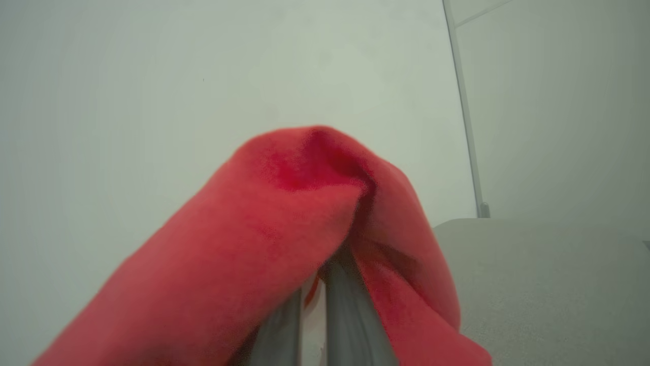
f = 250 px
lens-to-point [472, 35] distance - 867 mm
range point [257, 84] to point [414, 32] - 584 mm
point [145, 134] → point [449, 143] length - 905 mm
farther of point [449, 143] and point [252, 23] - Point [449, 143]
